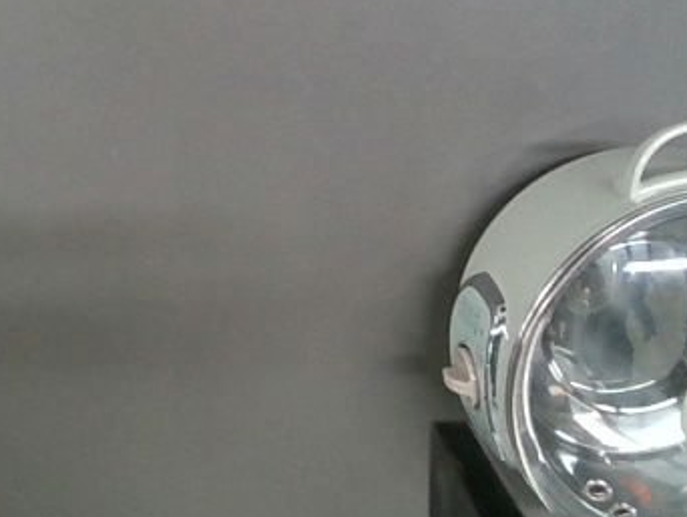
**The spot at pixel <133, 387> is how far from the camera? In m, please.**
About 0.598m

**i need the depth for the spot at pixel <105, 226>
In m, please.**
About 0.556m

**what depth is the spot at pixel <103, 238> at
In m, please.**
About 0.559m

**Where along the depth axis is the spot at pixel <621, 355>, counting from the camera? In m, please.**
About 0.607m

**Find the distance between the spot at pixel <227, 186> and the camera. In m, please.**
About 0.558m

